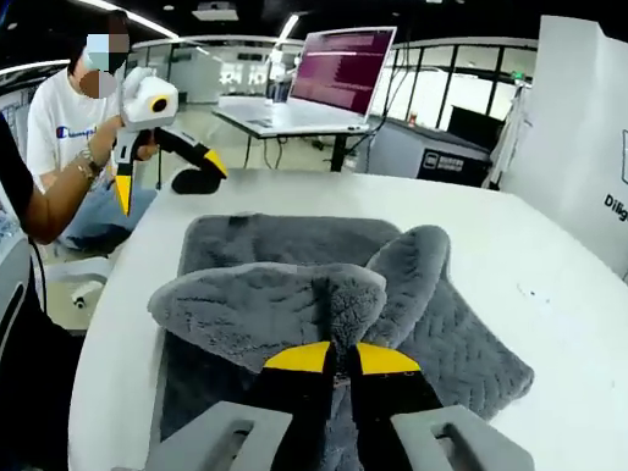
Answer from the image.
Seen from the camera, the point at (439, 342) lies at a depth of 0.221 m.
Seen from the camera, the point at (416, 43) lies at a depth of 3.823 m.
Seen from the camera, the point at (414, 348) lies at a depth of 0.214 m.
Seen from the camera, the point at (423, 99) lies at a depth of 4.127 m.
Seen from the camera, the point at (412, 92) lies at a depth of 4.380 m.
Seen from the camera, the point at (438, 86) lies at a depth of 3.697 m.
